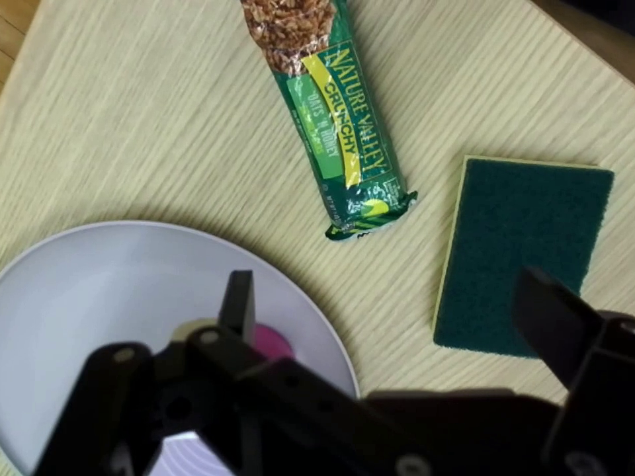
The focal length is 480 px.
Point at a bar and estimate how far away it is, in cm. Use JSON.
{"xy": [338, 125], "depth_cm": 23.7}
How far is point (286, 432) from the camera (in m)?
0.086
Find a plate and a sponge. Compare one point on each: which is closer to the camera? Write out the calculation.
Plate: at (84, 285), depth ≈ 30.9 cm
Sponge: at (521, 238), depth ≈ 25.3 cm
Comparison: 25.3 < 30.9
Answer: sponge
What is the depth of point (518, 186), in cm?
24.6
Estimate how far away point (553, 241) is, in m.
0.251
